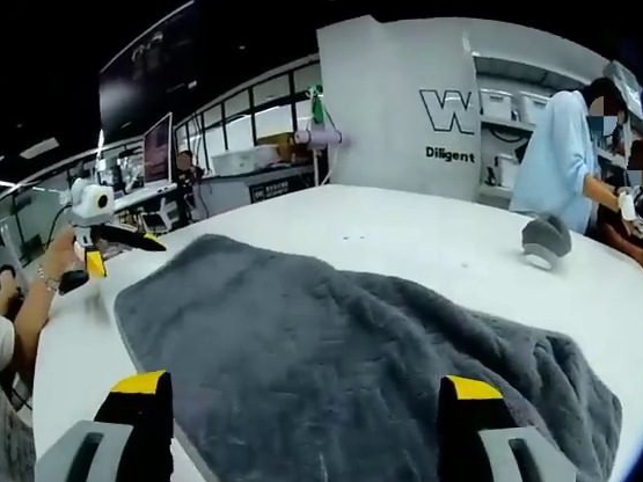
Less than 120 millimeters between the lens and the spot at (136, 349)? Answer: No.
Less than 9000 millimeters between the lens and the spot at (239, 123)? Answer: Yes.
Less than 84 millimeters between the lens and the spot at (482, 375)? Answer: No.
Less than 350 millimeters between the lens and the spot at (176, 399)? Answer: Yes.
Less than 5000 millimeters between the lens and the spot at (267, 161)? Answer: Yes.
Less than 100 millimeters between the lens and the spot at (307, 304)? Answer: No.
